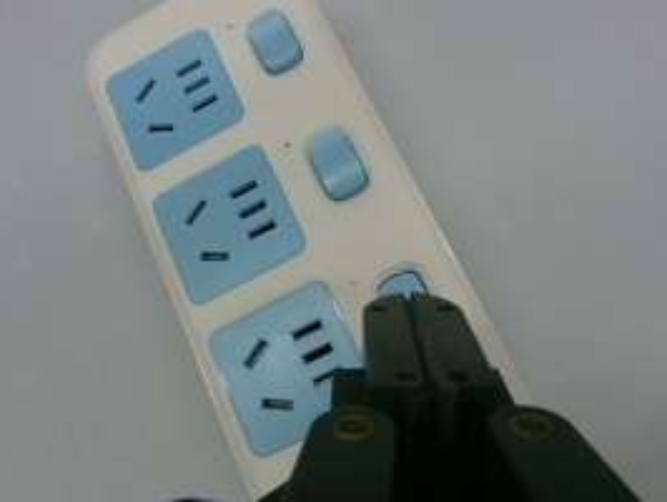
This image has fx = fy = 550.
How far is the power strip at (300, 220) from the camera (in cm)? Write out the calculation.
Actual size ≈ 6.9 cm
Opposite edges: (166, 275), (410, 177)
Apparent size = √((410 − 166)² + (275 − 177)²) = 263 px
Depth = focal length × actual size / apparent size = 550 × 6.9 / 263 = 14.4 cm
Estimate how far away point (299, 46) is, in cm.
15.1
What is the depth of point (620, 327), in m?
0.151
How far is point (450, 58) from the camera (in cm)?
17.5
